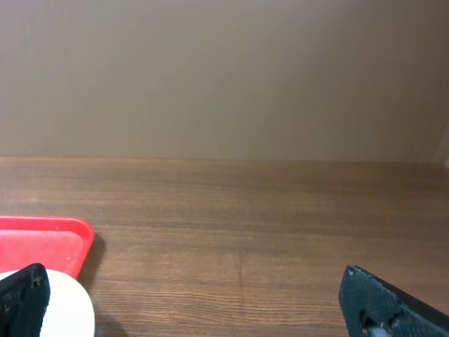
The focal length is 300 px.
> Relative to the gripper, how far over to the left or right is the red tray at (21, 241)?
A) left 21.9 centimetres
B) right 21.9 centimetres
A) left 21.9 centimetres
> In gripper-forward terms, how far away is the red tray from the tips?
A) 23.3 centimetres
B) 12.9 centimetres
C) 42.1 centimetres
A) 23.3 centimetres
